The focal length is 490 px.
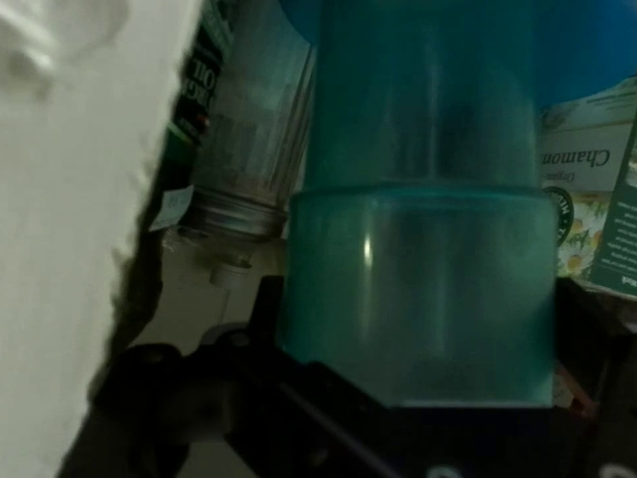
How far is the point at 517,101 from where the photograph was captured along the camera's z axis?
14.1 cm

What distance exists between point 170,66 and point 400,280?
0.08 meters

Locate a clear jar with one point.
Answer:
(255, 133)

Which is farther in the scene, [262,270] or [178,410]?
[262,270]

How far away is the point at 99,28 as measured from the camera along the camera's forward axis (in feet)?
0.27

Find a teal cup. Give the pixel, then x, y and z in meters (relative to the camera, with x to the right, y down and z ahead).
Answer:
(422, 239), at (0.027, 0.000, 0.129)

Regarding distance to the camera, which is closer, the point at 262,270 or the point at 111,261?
the point at 111,261

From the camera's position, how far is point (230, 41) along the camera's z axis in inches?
6.99

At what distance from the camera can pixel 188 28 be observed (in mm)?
90

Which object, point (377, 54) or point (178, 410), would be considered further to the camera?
point (377, 54)

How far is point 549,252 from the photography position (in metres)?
0.14

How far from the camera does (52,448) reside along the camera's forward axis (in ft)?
0.30

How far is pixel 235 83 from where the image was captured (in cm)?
21.1

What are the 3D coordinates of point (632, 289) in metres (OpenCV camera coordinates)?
(0.161, 0.026, 0.250)

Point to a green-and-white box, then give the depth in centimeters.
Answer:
(635, 192), 24.5 centimeters

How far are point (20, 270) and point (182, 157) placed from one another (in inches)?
3.42

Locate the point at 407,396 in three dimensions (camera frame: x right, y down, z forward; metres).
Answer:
(0.023, 0.041, 0.127)

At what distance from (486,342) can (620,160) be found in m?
0.17

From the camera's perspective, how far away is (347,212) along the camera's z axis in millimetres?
131
